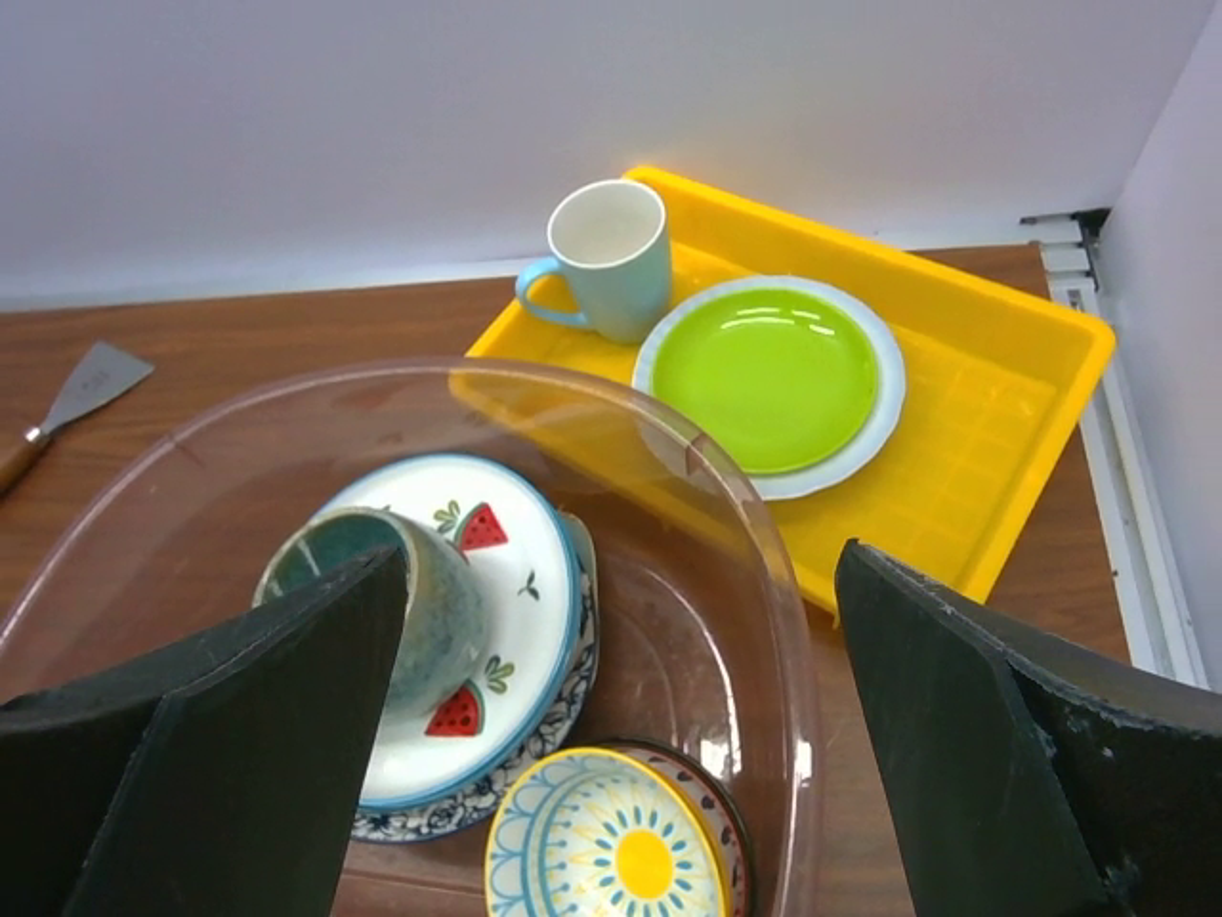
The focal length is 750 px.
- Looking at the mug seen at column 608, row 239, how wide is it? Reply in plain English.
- Looks like 3.5 inches.
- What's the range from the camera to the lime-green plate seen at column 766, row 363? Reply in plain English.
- I'd say 20.5 inches.
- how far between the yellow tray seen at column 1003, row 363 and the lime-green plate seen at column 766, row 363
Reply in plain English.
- Roughly 6.4 inches.
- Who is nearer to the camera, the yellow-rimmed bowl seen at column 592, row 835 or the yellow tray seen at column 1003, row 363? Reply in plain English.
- The yellow-rimmed bowl is in front.
